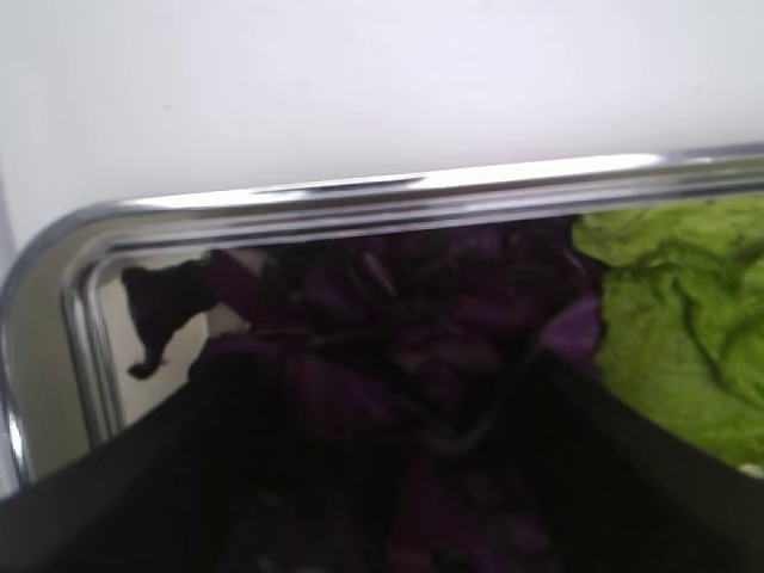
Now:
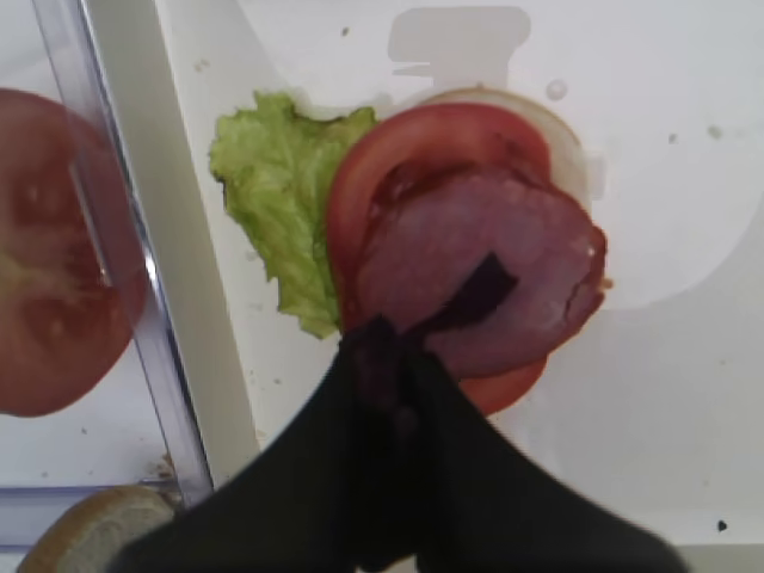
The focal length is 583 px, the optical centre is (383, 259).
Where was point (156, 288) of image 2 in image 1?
out of view
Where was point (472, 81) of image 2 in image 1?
out of view
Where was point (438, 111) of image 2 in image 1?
out of view
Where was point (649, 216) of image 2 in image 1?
out of view
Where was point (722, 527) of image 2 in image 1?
out of view
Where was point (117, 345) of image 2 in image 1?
out of view
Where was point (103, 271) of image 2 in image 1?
out of view
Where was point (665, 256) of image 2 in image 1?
out of view
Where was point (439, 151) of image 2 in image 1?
out of view
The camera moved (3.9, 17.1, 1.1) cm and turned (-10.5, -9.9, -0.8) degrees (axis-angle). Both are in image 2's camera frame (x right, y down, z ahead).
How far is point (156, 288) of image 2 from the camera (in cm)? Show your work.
In image 1: out of view, so can't triangulate
Depth ≈ 18.5 cm
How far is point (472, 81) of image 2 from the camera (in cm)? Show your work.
In image 1: out of view, so can't triangulate
Depth ≈ 17.2 cm
